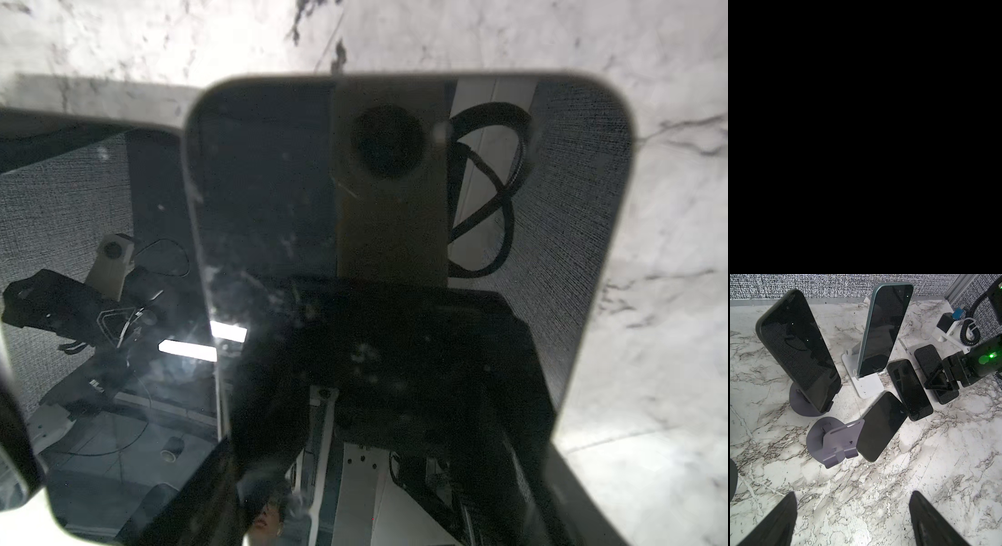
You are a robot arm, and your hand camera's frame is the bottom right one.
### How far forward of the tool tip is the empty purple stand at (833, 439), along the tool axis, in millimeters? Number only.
103

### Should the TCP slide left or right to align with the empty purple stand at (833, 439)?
left

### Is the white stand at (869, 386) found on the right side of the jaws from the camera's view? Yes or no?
Yes

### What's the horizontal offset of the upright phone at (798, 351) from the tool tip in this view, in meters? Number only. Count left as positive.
0.063

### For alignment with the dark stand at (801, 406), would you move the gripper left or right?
left

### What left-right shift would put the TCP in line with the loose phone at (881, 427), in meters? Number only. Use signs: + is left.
-0.064

